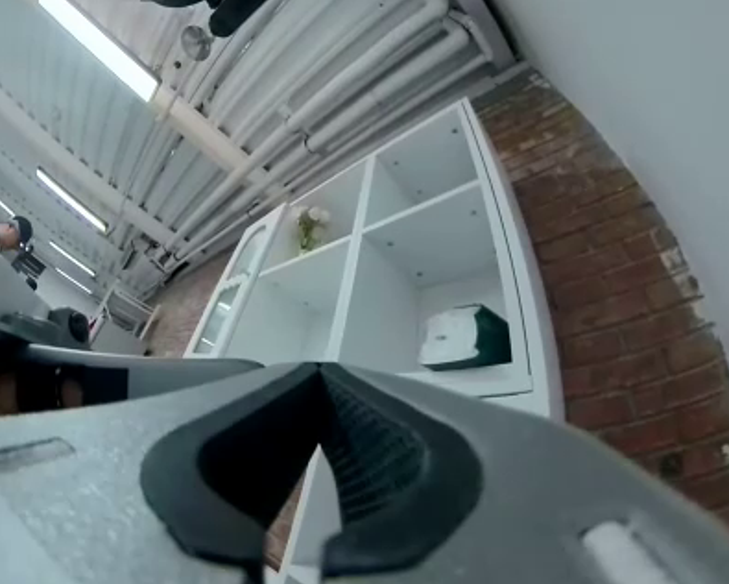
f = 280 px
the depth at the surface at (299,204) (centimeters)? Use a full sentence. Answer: From the viewpoint of this photo, the surface at (299,204) is 96.5 cm away.
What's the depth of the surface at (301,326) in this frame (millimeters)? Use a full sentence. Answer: In camera coordinates, the surface at (301,326) has a depth of 942 mm.
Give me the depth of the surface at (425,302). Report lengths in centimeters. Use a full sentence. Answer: In this image, the depth of the surface at (425,302) is roughly 71.2 cm.
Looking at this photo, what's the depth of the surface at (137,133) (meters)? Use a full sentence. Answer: The estimated depth of the surface at (137,133) from the camera is 1.766 m.
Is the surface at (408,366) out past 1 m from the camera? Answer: no
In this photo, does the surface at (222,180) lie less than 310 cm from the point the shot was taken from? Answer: yes
